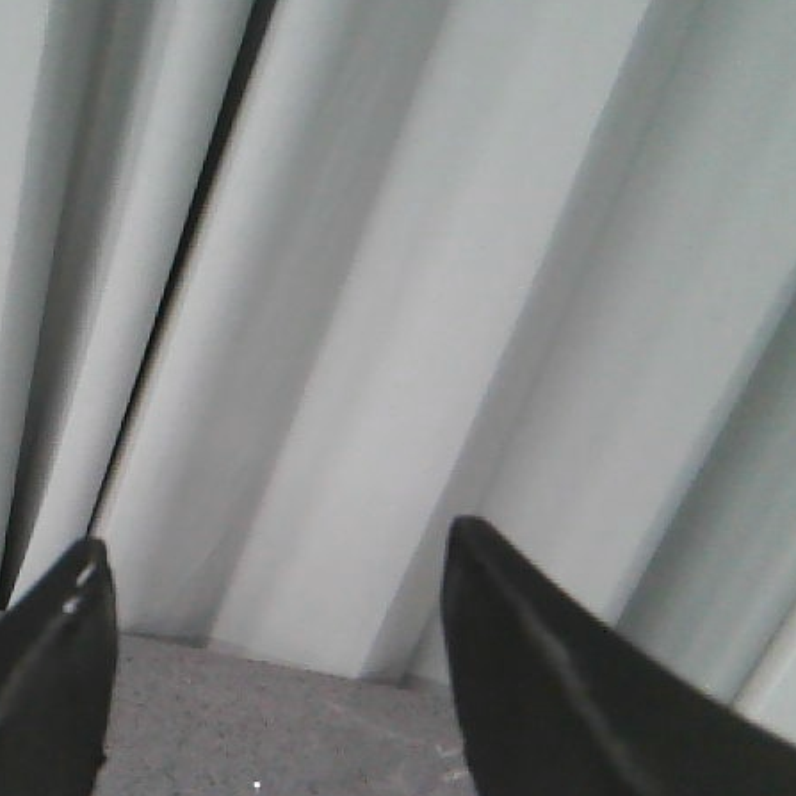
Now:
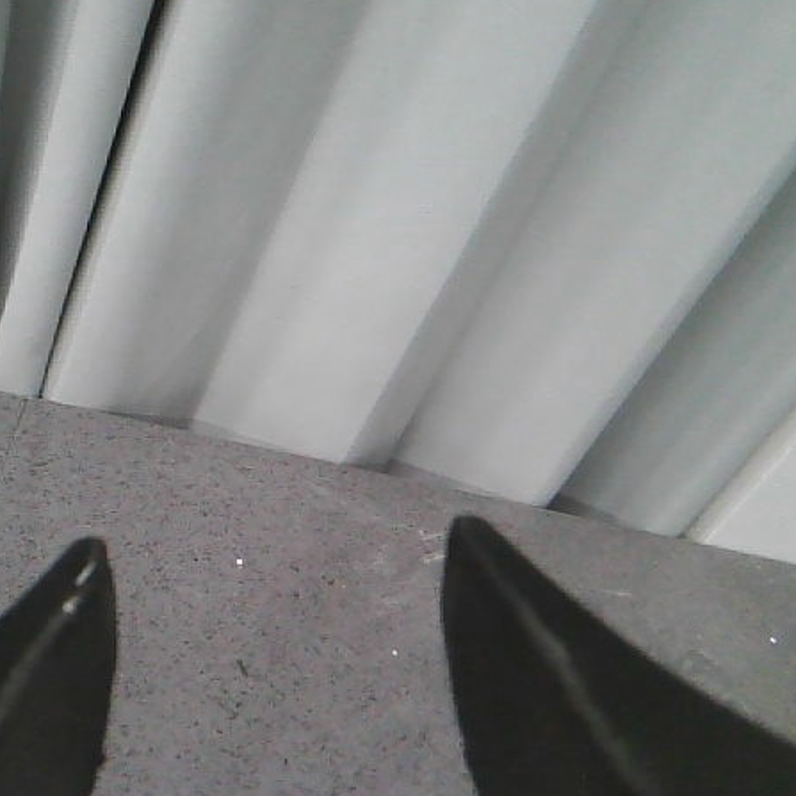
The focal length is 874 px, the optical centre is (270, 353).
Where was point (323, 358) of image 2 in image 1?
[332, 571]
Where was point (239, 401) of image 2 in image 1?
[254, 616]
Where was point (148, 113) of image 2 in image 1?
[165, 356]
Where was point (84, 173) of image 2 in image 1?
[108, 409]
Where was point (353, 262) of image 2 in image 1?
[354, 479]
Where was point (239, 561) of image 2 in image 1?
[256, 784]
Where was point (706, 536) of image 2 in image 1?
hidden
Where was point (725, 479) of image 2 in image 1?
[740, 683]
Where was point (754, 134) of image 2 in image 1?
[704, 354]
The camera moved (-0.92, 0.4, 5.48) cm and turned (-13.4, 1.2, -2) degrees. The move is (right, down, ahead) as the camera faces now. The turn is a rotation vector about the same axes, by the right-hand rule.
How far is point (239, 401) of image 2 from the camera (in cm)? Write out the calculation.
Match in image 1: (254, 616)
Lens distortion: small
With the camera's turn undone = (254, 616) rotated by (13.4, -1.2, 2) degrees = (231, 403)
Disparity in x = 231 - 239 = -8 px, too small to triangulate
Depth ≈ 69.0 cm
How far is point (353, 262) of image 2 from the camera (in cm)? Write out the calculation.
Match in image 1: (354, 479)
Lens distortion: small
With the camera's turn undone = (354, 479) rotated by (13.4, -1.2, 2) degrees = (334, 276)
Disparity in x = 334 - 353 = -19 px
Pixels from centre = 334 - 270 = 64 px
Depth = (focal length × move right - pixels from centre × move ahead) / disparity = (874 × (-0.92) - 64 × 5.48) / (-19) = (-804.08 - 350.72) / (-19) = -1154.8 / (-19) = 60.8 cm
